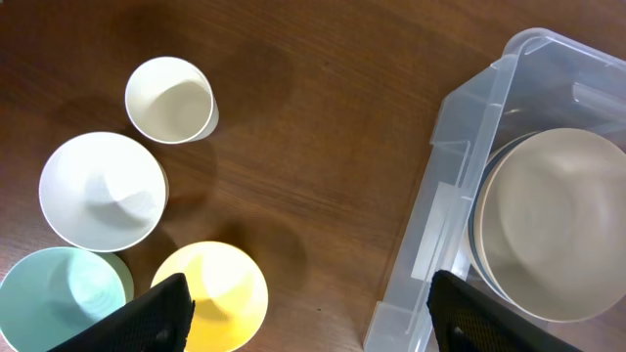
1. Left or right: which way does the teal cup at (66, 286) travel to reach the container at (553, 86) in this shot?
Right.
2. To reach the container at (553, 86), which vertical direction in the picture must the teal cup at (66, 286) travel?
Up.
